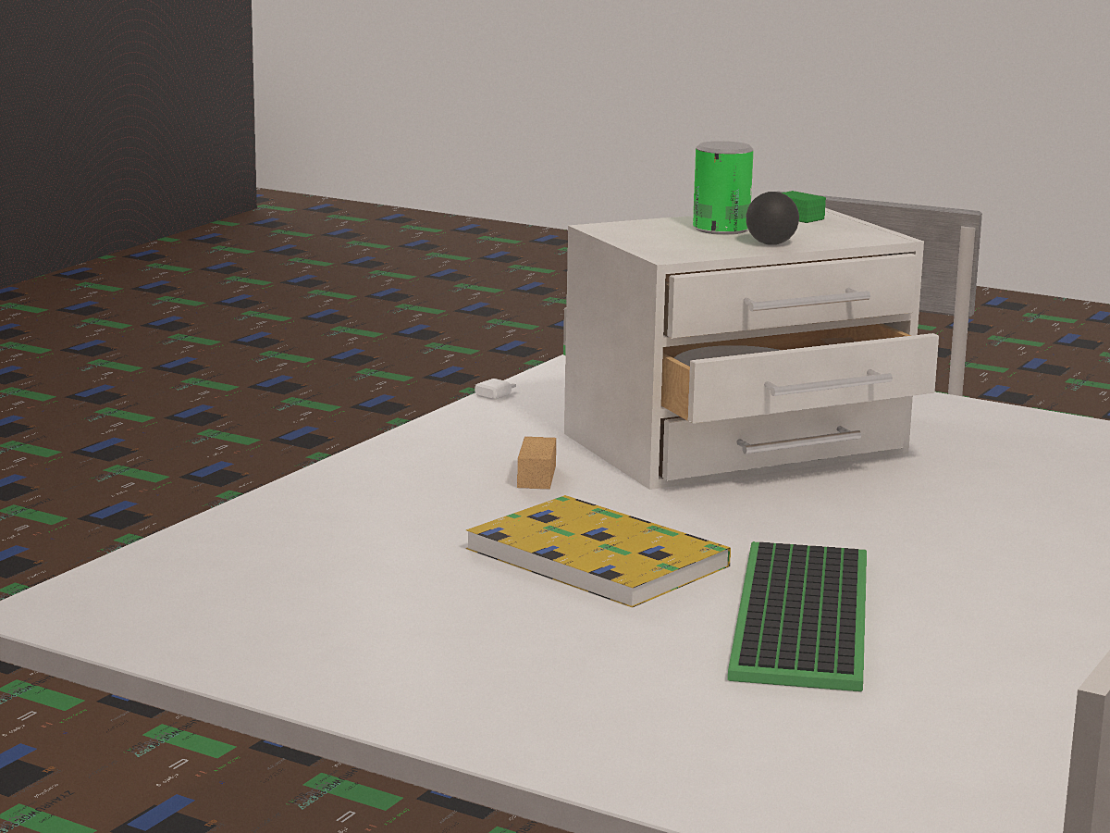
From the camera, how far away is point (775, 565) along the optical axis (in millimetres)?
2211

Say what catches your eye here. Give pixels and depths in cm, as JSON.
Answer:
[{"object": "plug", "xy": [493, 389], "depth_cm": 285.1}, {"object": "ball", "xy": [772, 217], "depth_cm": 249.8}]

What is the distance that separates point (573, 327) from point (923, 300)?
1508 mm

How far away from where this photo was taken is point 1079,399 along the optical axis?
570.3 centimetres

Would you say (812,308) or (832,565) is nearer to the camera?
(832,565)

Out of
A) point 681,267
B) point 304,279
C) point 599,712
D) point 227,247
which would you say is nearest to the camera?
point 599,712

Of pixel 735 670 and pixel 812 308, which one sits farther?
pixel 812 308

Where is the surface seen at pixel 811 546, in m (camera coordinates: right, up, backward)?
(0.289, -0.146, -2.268)

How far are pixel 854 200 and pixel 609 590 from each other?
6.587ft

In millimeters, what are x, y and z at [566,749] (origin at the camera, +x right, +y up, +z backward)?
(10, -299, -1812)

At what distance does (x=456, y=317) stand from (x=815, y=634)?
14.825 ft

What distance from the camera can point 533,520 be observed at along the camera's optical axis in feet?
7.597

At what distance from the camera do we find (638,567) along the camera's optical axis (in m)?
2.179

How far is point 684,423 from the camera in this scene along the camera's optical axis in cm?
247.9

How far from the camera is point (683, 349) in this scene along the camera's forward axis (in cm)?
267.5

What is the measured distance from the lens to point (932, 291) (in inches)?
156.09

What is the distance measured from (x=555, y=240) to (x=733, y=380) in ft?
17.219

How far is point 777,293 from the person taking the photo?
8.153 feet
